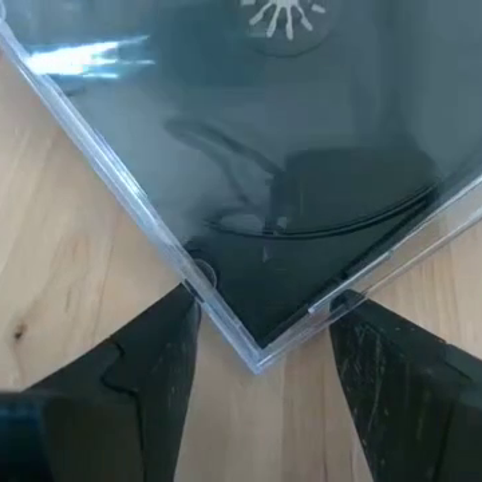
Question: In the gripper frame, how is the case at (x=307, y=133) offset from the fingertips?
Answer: Right by 1.1 centimetres, up by 4.3 centimetres and forward by 1.6 centimetres.

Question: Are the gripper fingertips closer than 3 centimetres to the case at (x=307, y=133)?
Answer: No.

